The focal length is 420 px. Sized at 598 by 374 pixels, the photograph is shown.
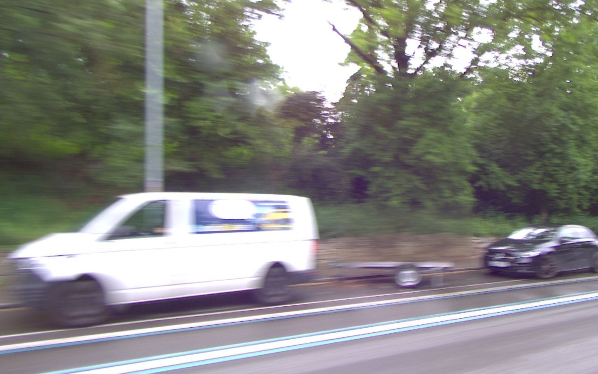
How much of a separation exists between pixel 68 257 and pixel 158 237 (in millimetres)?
1202

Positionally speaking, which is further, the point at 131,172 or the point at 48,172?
the point at 48,172

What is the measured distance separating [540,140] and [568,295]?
11603 mm

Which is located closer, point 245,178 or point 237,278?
point 237,278

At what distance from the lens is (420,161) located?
529 inches

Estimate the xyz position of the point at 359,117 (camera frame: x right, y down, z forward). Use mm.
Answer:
(2272, -2469, 15696)

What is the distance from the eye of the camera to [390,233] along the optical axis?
9669 mm

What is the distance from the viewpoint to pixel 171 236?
6921 millimetres

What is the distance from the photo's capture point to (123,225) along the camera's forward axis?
650 cm

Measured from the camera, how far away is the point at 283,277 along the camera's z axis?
7.83m

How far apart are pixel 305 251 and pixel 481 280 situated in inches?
179

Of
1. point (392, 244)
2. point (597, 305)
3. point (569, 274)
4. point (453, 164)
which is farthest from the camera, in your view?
point (453, 164)

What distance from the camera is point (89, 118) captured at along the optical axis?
40.9 feet

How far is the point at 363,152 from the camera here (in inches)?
644

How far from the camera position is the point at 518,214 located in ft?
59.9

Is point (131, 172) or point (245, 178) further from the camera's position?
point (245, 178)

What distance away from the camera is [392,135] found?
14006mm

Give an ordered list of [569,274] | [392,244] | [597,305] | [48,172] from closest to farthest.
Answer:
[597,305] → [392,244] → [569,274] → [48,172]

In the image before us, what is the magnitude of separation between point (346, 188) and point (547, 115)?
34.8 feet

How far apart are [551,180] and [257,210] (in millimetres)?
14963

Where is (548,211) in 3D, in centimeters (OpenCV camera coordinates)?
(1257, 117, 2018)

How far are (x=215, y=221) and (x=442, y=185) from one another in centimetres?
960

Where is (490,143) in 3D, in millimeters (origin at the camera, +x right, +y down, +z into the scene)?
(8959, -1951, 19102)
